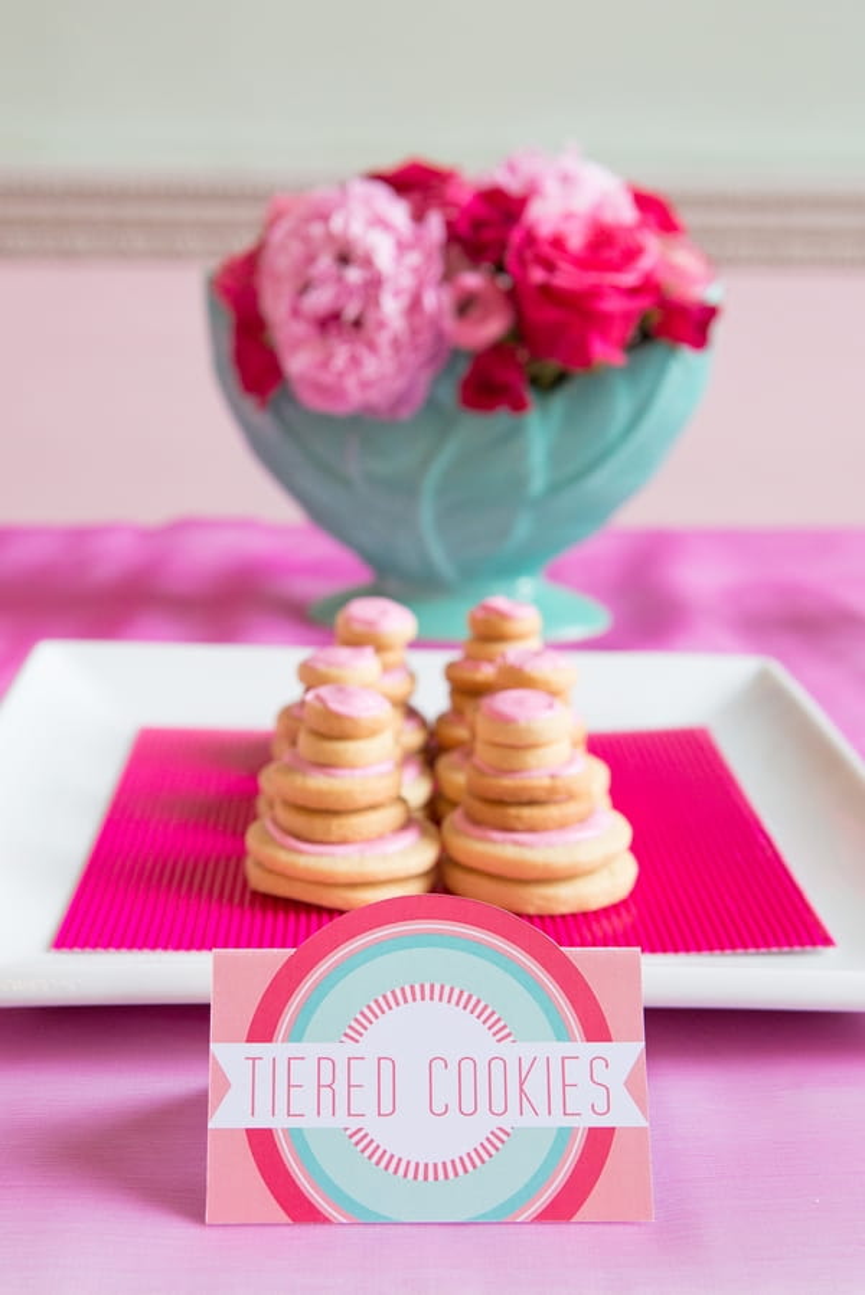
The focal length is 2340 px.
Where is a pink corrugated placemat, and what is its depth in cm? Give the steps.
Position in the image: (215, 908)
Opposite edges: (94, 856), (786, 867)
Span in pixels = sqrt((786 - 94)^2 + (867 - 856)^2) = 692 px
Actual span: about 19.7 cm
Depth = focal length * actual span / span in pixels = 2340 * 19.7 / 692 = 66.6 cm
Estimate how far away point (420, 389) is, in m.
0.865
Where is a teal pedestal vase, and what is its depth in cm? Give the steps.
Position in the image: (473, 483)
Opposite edges: (291, 496), (663, 457)
Span in pixels = sqrt((663 - 291)^2 + (496 - 457)^2) = 374 px
Actual span: about 14.4 cm
Depth = focal length * actual span / span in pixels = 2340 * 14.4 / 374 = 90.1 cm
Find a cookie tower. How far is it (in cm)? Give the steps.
Position in the image: (537, 813)
Opposite edges: (505, 689), (560, 911)
Span in pixels = sqrt((560 - 505)^2 + (911 - 689)^2) = 229 px
Actual span: about 6.2 cm
Depth = focal length * actual span / span in pixels = 2340 * 6.2 / 229 = 63.4 cm
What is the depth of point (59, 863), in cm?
66.2
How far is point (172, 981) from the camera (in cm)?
57.4
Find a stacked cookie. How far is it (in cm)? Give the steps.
Position in the image: (339, 808)
Opposite edges: (339, 906), (342, 684)
Span in pixels = sqrt((342 - 339)^2 + (906 - 684)^2) = 222 px
Actual span: about 6.1 cm
Depth = focal length * actual span / span in pixels = 2340 * 6.1 / 222 = 64.3 cm
